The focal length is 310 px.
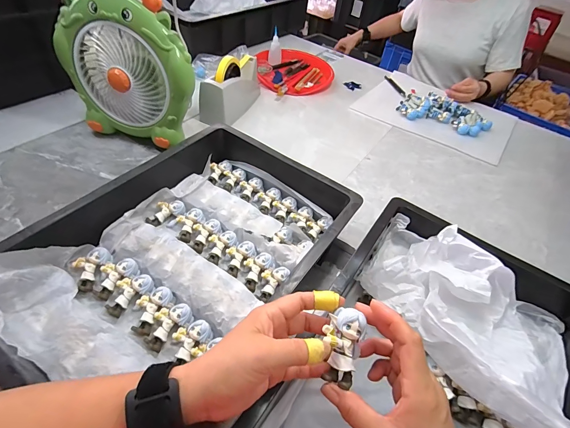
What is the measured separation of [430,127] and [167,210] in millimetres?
681

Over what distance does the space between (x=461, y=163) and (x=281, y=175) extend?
0.446 meters

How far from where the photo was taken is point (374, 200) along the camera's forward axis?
618 mm

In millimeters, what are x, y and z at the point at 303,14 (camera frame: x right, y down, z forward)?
(71, -768, 1175)

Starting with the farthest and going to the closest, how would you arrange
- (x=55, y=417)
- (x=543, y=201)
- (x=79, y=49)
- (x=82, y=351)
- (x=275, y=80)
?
1. (x=275, y=80)
2. (x=543, y=201)
3. (x=79, y=49)
4. (x=82, y=351)
5. (x=55, y=417)

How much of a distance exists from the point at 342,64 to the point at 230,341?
1.021 metres

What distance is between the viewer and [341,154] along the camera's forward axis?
702 millimetres

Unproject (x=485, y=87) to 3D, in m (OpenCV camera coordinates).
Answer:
(0.605, -0.379, 0.919)

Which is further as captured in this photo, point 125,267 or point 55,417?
point 125,267

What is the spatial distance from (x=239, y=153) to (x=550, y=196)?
684 mm

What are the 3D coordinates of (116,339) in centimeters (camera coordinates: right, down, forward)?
(-19.6, 14.6, 35.5)

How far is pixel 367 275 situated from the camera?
42.4cm

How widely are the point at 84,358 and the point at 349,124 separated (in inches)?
27.94

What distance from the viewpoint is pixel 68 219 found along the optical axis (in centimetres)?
40.1

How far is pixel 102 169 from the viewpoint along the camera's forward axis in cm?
59.6

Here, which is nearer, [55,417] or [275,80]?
[55,417]

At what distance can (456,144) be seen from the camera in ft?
2.513

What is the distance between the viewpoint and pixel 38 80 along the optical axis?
732mm

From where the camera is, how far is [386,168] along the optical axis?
684 millimetres

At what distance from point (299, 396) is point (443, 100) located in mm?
856

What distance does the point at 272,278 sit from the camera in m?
0.436

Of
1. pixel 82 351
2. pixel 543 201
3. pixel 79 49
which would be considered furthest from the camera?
pixel 543 201

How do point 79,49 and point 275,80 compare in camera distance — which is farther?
point 275,80
